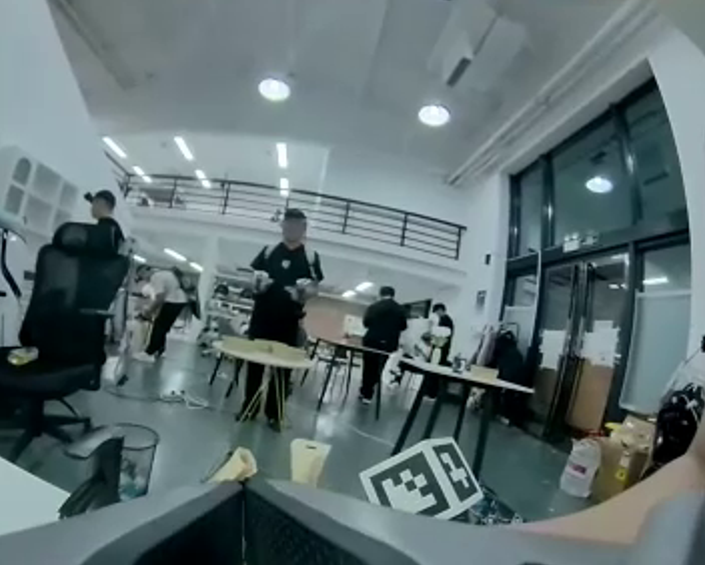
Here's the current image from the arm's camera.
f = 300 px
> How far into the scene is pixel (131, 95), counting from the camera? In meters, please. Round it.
5.28 m
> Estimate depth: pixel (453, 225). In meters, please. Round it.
6.84 m
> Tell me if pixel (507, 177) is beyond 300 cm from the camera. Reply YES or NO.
YES
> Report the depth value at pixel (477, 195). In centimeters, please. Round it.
672 cm
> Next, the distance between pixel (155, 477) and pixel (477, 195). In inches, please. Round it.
287 in
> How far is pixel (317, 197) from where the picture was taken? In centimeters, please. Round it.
661 cm
